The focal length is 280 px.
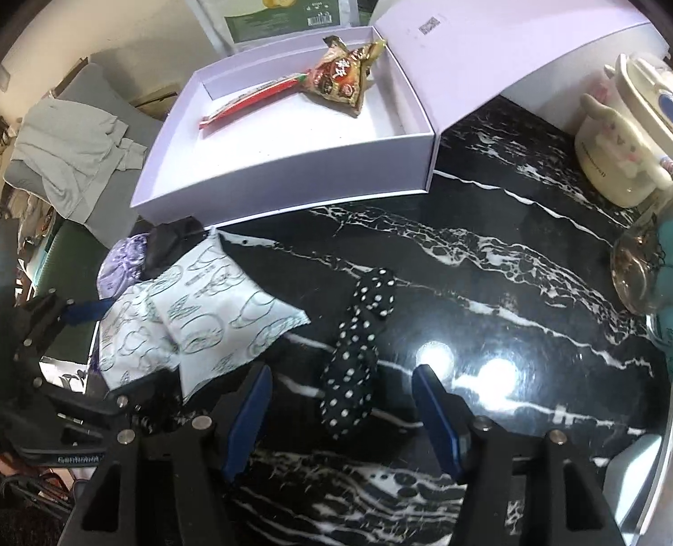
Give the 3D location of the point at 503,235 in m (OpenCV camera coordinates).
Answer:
(0.115, -0.027, 0.164)

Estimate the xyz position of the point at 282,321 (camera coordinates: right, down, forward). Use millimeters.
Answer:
(-31, 28, 154)

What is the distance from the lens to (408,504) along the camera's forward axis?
0.12m

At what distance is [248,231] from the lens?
0.680ft

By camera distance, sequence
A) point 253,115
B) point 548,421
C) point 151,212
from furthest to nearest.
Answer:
point 253,115
point 151,212
point 548,421

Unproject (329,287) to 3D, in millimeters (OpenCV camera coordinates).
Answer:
(-4, 10, 181)

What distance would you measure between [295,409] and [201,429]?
3.99 inches

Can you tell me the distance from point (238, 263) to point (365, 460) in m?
0.16

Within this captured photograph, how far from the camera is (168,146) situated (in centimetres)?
21.8

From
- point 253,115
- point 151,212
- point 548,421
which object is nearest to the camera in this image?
point 548,421

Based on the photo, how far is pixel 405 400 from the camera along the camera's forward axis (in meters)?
0.15

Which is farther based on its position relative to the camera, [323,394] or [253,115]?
[253,115]

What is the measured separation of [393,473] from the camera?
0.13 m

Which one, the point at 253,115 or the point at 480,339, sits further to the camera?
the point at 253,115

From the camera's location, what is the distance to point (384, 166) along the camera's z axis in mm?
167

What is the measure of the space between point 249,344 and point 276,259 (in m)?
0.07

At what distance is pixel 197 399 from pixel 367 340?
13.2cm

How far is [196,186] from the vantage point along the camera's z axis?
165 millimetres

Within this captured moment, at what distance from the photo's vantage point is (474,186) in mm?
180

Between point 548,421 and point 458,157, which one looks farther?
point 458,157

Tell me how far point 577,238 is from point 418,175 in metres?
0.14

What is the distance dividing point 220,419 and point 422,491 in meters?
0.14

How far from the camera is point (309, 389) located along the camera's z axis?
160mm
